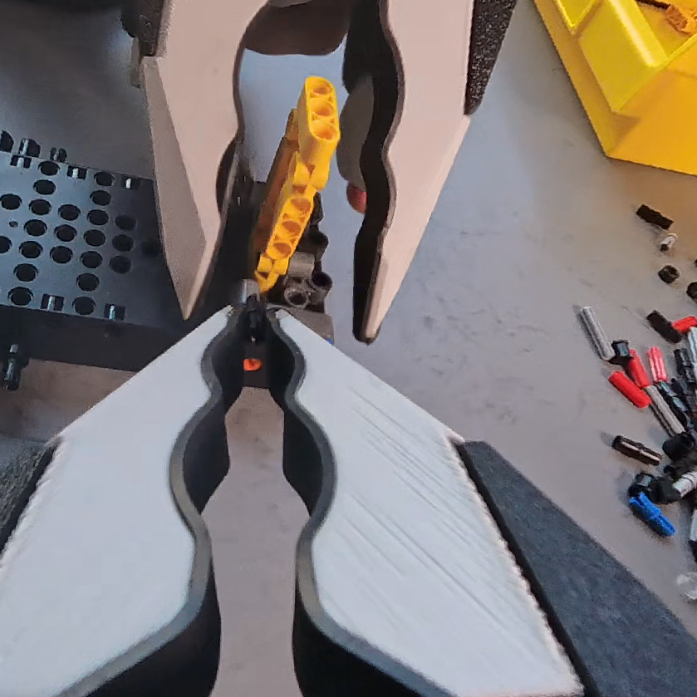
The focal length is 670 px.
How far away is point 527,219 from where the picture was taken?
308mm

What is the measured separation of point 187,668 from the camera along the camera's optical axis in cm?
6.7

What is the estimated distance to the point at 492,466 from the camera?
0.095 m

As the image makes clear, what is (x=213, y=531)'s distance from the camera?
0.572 ft

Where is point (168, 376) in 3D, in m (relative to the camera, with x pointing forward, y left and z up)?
(0.108, 0.031, -0.005)

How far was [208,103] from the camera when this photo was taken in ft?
0.531

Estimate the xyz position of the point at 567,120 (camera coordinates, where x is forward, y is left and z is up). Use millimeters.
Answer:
(371, -109, 117)

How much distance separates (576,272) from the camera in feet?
0.983

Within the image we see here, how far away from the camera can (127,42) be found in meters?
0.278

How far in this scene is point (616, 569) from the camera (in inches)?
3.18

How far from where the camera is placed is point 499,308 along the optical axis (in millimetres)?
269

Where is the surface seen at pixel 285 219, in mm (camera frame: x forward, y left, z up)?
(166, 17, 32)
